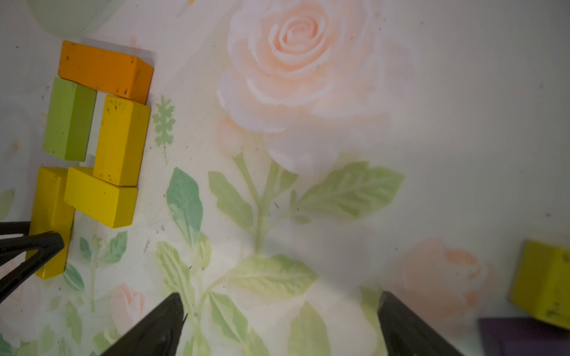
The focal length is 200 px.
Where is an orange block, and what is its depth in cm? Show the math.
Location: (105, 71)
Opposite edges: (99, 90), (110, 51)
Apparent span = √((110 - 99)² + (90 - 51)²) = 41 px
Actual span ≈ 2.9 cm
Distance from the camera = focal length · actual span / apparent span = 200 · 2.9 / 41 = 14.1 cm
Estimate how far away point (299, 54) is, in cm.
12.1
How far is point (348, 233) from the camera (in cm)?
11.5
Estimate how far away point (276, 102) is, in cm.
12.6
